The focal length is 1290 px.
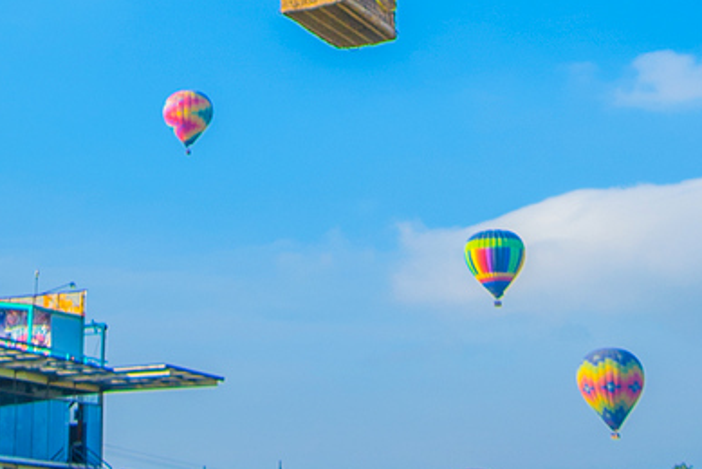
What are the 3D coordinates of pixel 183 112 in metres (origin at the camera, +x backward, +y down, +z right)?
(-55.03, -5.18, -7.13)

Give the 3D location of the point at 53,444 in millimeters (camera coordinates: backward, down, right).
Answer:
(-50210, 8327, -11793)

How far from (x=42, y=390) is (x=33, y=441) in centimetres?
214

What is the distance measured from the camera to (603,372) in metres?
74.7

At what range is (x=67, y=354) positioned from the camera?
51.0 meters

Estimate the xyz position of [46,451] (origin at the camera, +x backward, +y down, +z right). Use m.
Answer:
(-49.74, 8.54, -11.98)

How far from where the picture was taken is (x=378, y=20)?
123 ft

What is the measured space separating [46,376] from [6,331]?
10.2 ft

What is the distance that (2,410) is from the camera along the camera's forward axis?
158 feet

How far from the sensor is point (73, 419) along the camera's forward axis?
5207cm

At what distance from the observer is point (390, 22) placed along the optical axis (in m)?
38.3

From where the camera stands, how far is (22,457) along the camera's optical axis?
48.4 metres

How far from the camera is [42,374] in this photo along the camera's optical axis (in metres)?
49.8

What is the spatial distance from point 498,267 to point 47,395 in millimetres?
24571

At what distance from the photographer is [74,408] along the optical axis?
52286 mm
